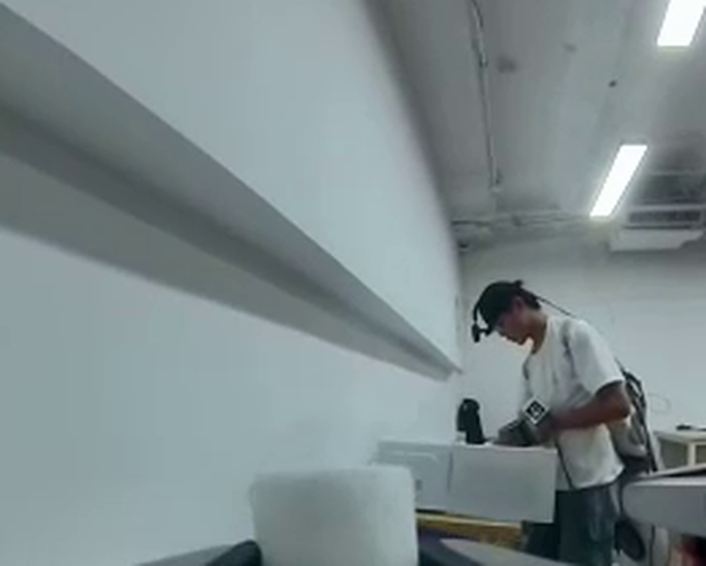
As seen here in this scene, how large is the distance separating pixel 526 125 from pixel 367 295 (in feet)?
8.606

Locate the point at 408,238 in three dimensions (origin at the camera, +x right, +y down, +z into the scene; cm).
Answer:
(25.7, -21.0, 191.2)

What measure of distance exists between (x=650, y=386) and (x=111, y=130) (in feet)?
16.942

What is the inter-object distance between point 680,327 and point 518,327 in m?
3.952

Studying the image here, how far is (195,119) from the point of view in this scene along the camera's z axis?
53.9 centimetres

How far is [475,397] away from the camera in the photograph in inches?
180.61

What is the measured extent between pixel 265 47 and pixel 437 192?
2.729 m

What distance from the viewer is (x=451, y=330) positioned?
11.556ft

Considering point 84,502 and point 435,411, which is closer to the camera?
point 84,502

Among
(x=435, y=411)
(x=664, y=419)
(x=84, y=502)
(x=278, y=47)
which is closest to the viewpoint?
(x=84, y=502)

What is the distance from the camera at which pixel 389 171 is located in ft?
5.503

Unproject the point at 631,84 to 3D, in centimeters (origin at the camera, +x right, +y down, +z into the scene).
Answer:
(203.0, -150.4, 262.5)

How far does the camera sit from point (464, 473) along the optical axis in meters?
1.273

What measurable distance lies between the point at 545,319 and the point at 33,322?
1518mm

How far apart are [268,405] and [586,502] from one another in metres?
1.067

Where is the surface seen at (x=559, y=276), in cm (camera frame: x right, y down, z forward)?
(240.8, -12.6, 456.5)

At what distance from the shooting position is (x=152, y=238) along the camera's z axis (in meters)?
0.645

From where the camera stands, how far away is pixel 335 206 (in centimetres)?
103.5

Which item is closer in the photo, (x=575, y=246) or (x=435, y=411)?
(x=435, y=411)

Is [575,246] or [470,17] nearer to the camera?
[470,17]

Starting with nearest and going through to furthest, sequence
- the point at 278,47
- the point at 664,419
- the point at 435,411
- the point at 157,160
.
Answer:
1. the point at 157,160
2. the point at 278,47
3. the point at 435,411
4. the point at 664,419

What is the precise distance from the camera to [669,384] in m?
3.846

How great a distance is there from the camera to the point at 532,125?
314.0 centimetres
